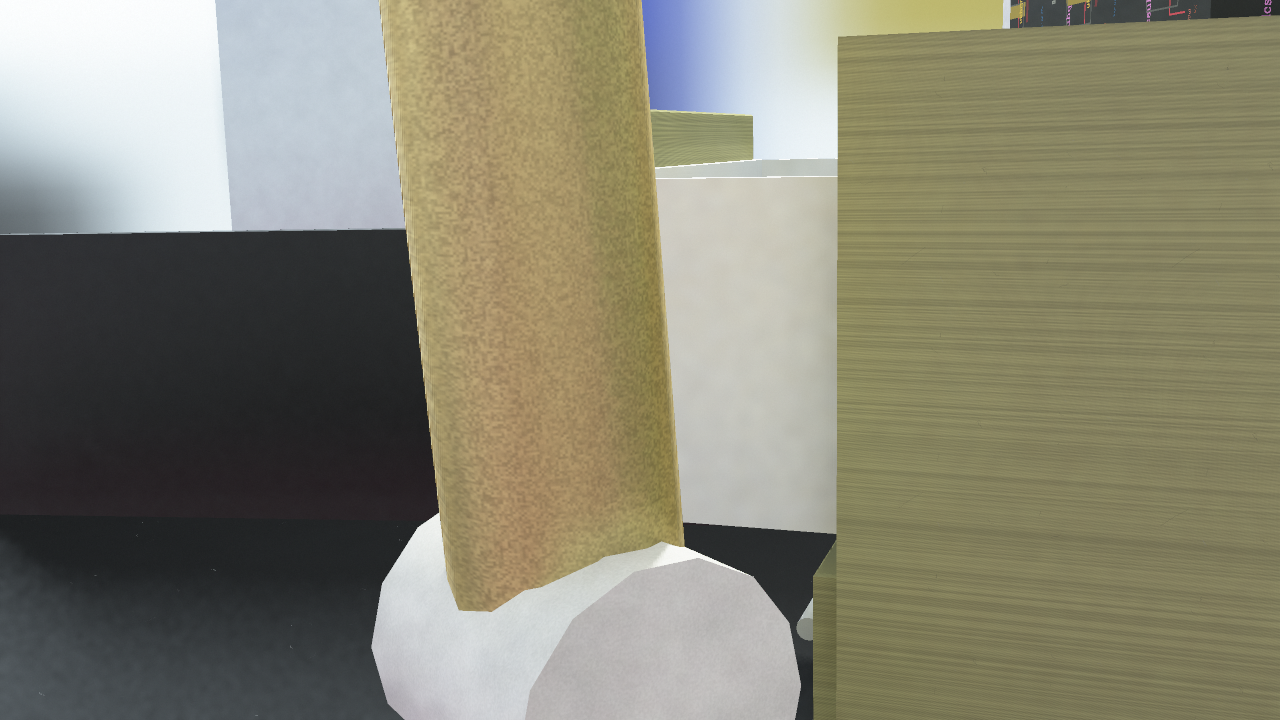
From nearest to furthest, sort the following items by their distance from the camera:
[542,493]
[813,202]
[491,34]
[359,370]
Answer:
[491,34]
[542,493]
[813,202]
[359,370]

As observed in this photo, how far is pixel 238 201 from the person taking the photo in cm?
312.5

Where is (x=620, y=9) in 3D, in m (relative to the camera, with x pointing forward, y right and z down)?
(0.308, -0.005, -0.083)

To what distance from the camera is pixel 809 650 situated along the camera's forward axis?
2.622 ft

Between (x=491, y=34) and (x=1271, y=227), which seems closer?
(x=491, y=34)

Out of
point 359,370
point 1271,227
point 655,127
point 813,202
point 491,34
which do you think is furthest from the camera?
point 359,370

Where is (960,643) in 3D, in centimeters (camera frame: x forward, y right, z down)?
(41.7, 10.3, 9.1)

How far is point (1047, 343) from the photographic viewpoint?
1.291ft

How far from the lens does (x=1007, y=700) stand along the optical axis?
16.35 inches

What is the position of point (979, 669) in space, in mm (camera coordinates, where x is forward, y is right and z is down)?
(417, 109, 99)

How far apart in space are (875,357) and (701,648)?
128 millimetres

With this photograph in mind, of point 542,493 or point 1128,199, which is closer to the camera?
point 542,493

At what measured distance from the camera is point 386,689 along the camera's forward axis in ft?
1.233

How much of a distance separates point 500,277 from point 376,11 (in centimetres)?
287.1

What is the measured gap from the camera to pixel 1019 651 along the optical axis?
0.412 m

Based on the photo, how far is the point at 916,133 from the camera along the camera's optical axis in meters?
0.396

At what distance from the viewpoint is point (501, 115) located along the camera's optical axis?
29.8 cm

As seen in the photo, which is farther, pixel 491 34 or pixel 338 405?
pixel 338 405

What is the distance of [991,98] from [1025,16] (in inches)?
8.73

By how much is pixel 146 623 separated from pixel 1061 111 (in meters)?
0.713

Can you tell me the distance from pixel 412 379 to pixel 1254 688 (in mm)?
935

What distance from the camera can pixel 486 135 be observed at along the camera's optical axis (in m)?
0.299

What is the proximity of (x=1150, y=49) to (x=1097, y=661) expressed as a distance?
0.608 feet
